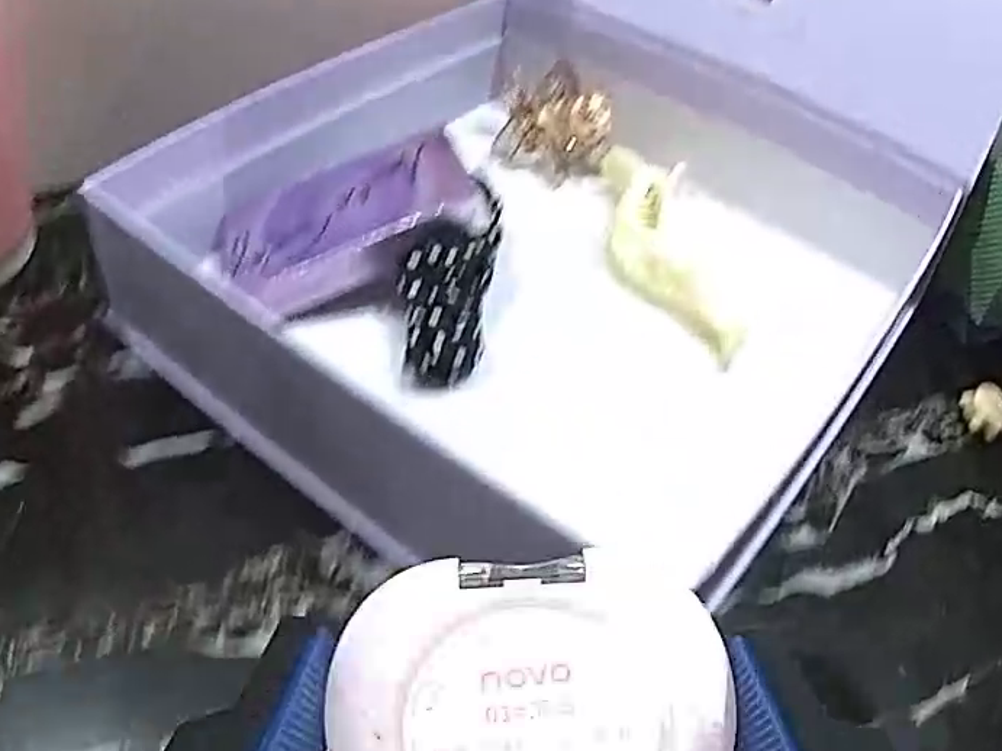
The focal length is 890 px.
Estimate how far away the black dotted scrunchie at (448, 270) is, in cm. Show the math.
Real size: about 2.9 cm
Opposite edges: (399, 274), (488, 289)
Size in pixels = sqrt((488 - 399)^2 + (289 - 274)^2) = 90 px
Depth = focal length * real size / size in pixels = 890 * 2.9 / 90 = 28.7 cm
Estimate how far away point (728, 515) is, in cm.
26.2
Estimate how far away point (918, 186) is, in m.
0.31
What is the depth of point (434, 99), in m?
0.38
